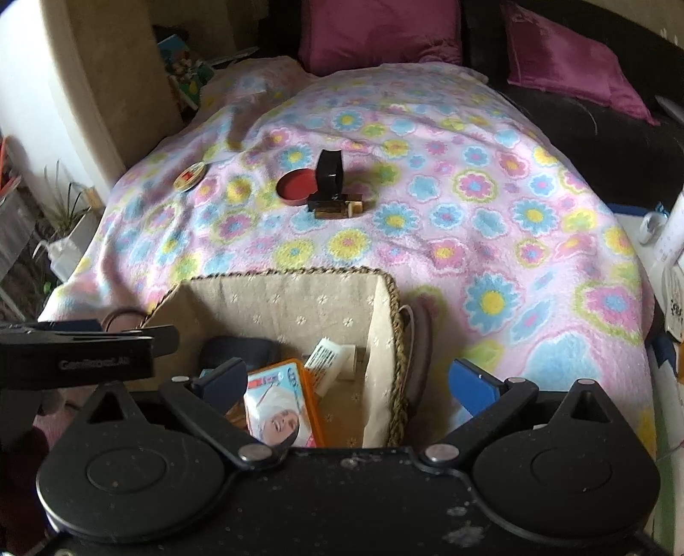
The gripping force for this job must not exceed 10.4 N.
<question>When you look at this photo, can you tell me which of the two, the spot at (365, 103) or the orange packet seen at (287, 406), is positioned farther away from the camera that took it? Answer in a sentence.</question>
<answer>I'd go with the spot at (365, 103).</answer>
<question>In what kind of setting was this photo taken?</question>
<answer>A bedroom or similar domestic sleeping area</answer>
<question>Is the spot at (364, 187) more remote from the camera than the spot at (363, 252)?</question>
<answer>yes</answer>
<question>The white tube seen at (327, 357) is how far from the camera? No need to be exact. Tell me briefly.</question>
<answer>Looks like 27 centimeters.</answer>
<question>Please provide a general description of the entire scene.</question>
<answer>The photo shows a black gripper with blue pads in front of a bed covered by a colourful floral blanket. A fabric-lined basket holding several small items stands near the gripper, and a few other small objects lie on the blanket. Two dark pink cushions rest at the far end.</answer>
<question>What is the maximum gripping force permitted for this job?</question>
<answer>The maximum permitted gripping force is 10.4 N.</answer>
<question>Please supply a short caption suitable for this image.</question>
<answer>A robotic gripper faces a lined basket and small items on a flower-patterned blanket.</answer>
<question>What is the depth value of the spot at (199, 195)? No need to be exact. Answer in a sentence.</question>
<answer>I'd estimate 50 centimeters.</answer>
